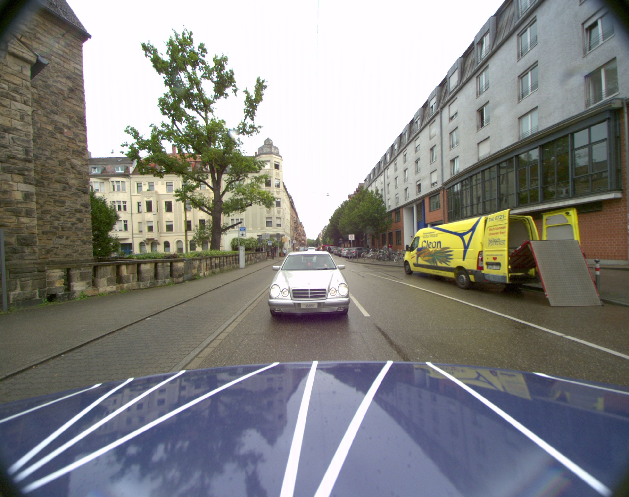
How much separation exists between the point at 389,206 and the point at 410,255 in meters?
31.0

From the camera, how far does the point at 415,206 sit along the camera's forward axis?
99.9 feet

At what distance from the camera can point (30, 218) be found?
596 centimetres

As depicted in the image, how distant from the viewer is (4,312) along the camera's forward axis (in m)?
5.42

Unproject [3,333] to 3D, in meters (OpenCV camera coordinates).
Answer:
(-6.27, 1.65, 4.44)

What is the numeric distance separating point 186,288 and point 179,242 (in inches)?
1473

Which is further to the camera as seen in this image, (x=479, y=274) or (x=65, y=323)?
(x=479, y=274)

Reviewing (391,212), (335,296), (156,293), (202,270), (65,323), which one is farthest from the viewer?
(391,212)

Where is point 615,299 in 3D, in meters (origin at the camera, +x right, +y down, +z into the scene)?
(8.03, 1.30, 5.92)

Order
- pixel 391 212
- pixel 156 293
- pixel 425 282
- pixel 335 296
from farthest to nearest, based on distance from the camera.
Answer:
1. pixel 391 212
2. pixel 425 282
3. pixel 156 293
4. pixel 335 296

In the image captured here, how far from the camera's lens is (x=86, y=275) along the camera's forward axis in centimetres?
687

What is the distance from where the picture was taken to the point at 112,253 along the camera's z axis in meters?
13.7

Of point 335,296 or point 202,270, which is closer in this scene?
point 335,296

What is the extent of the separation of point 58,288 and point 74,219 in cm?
430

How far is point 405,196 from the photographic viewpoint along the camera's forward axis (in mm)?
33022

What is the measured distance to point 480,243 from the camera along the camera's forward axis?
6.90 meters

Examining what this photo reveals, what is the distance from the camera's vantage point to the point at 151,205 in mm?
44367

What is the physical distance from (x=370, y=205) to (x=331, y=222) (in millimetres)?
26697

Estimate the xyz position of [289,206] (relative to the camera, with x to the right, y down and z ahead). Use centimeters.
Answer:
(-722, -1213, 5997)

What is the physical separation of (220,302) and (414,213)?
106 feet

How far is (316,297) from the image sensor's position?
4.35m

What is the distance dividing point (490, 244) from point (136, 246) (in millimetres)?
50795

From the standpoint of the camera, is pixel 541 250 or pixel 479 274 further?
pixel 479 274
